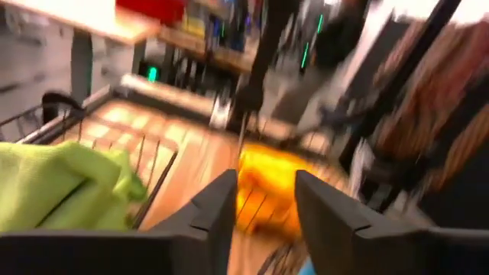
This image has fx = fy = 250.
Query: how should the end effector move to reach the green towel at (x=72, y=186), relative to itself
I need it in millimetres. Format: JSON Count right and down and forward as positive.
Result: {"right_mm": -174, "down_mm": 64, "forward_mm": 105}
